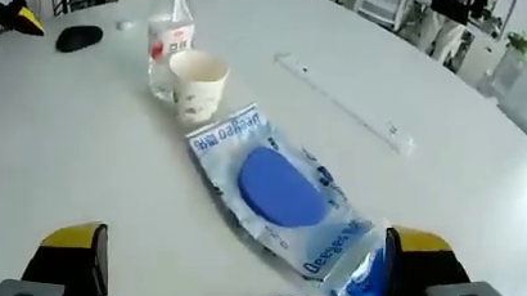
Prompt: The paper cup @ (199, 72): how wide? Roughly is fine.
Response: about 6 cm

